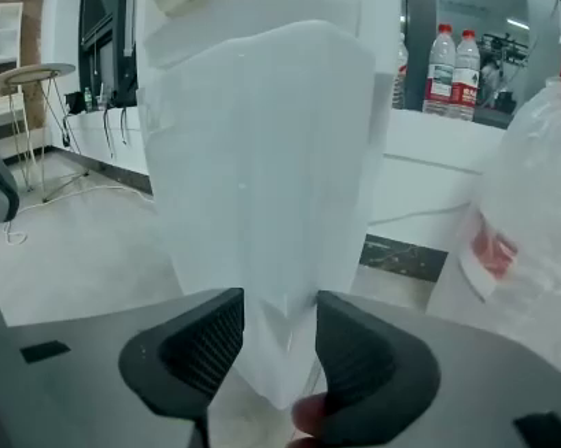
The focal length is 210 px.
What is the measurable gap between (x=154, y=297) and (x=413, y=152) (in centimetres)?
61.8

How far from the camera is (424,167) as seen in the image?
35.8 centimetres

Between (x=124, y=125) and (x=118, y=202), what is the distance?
340mm

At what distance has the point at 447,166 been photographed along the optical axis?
1.102ft

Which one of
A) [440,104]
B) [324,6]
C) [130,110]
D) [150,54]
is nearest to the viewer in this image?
[324,6]

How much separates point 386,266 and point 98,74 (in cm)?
253.6

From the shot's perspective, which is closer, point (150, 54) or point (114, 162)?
point (150, 54)

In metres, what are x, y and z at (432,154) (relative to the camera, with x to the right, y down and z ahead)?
(0.302, -0.128, 0.340)

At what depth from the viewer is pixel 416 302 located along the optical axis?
41.2 centimetres

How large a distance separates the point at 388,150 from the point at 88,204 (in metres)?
1.14

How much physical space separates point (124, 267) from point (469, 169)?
82.6 cm

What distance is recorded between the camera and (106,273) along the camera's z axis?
1.462ft

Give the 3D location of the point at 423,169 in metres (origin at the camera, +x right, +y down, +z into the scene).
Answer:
(0.288, -0.102, 0.360)

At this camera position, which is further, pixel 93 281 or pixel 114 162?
pixel 114 162

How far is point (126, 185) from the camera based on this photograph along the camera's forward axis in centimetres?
90.1

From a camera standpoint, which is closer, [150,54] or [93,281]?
[150,54]

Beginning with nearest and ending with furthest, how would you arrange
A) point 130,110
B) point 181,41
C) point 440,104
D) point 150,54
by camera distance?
point 181,41, point 150,54, point 440,104, point 130,110

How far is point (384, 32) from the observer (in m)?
0.09

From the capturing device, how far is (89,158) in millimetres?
1060

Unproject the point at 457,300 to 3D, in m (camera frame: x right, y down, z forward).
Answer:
(0.283, 0.134, 0.275)

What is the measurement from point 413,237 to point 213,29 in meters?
0.51

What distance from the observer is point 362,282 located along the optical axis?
0.47 meters

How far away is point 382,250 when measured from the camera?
47.8cm
